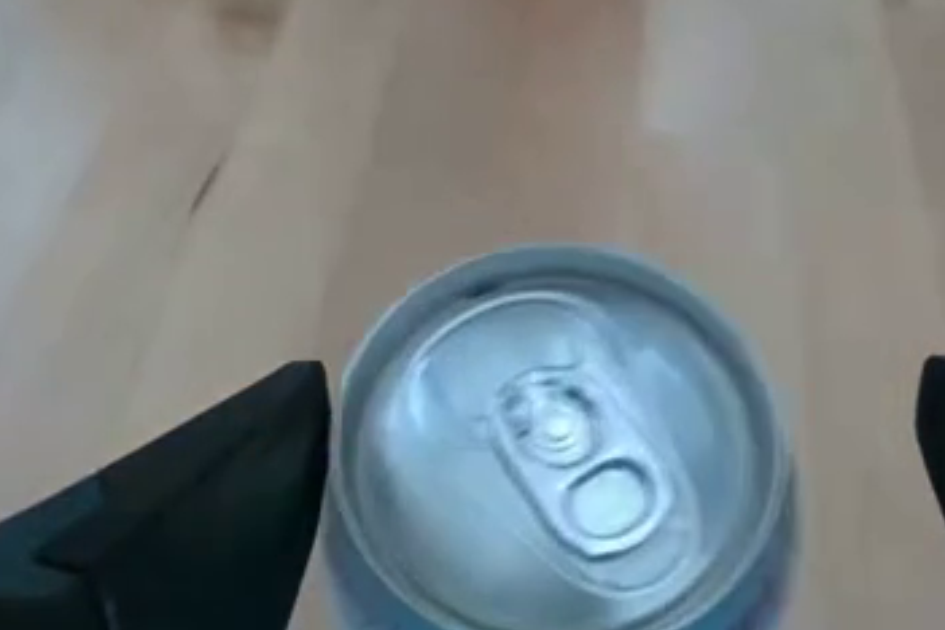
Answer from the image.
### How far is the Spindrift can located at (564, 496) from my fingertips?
About 1.6 cm.

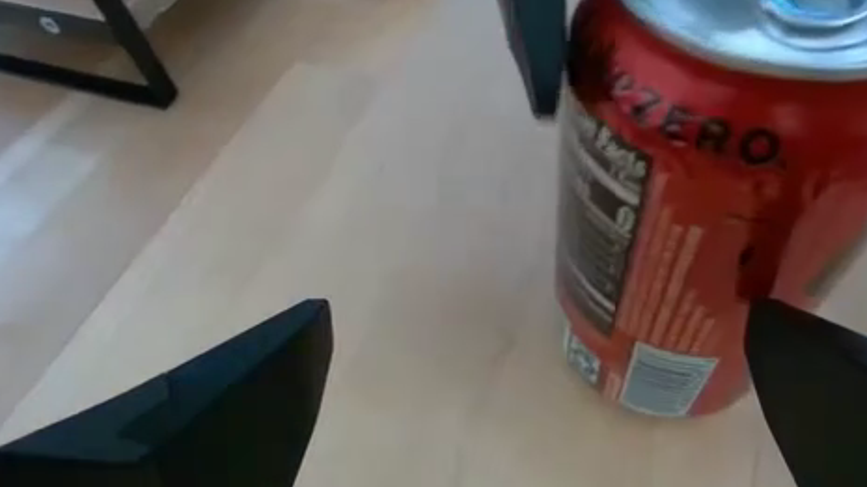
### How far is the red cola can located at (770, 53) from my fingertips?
About 5.9 cm.

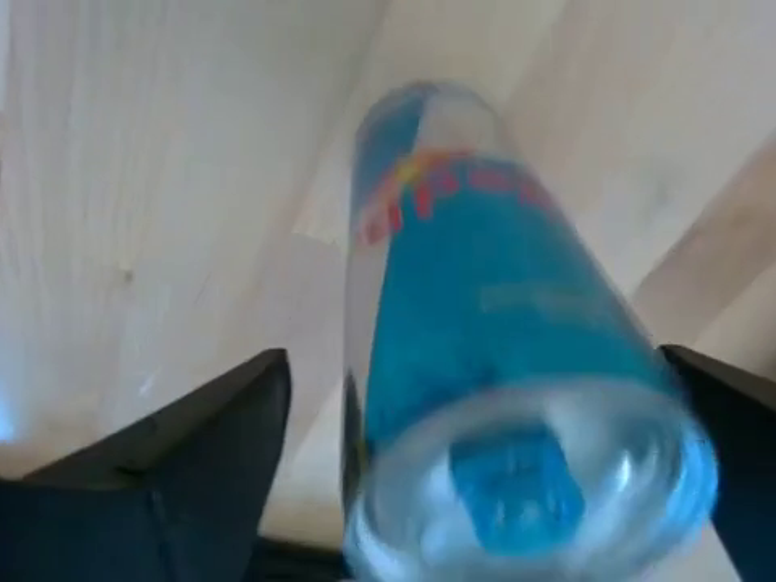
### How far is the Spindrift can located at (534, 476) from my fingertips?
About 4.1 cm.

